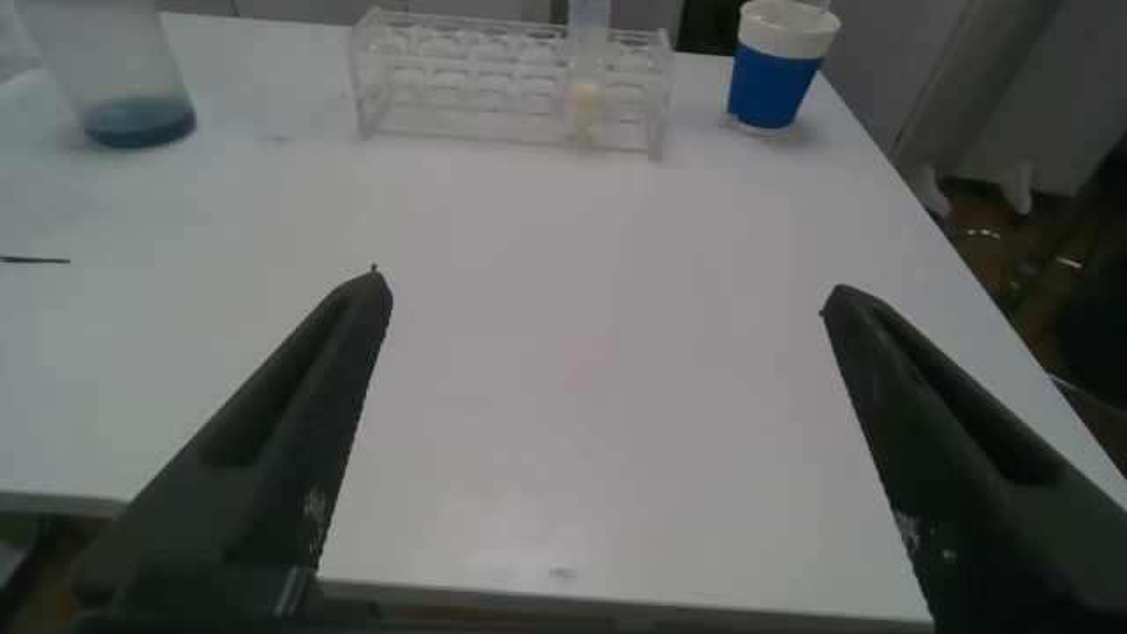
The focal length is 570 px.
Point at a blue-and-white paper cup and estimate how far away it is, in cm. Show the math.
Position in the image: (788, 29)
Edge pixels: (735, 61), (816, 73)
Size in the image = √((816 − 735)² + (73 − 61)²) = 82 px
True size ≈ 6.4 cm
Distance = focal length × true size / size in the image = 570 × 6.4 / 82 = 44.5 cm
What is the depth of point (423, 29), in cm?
44.9
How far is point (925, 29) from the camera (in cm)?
132.0
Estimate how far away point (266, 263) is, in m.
0.336
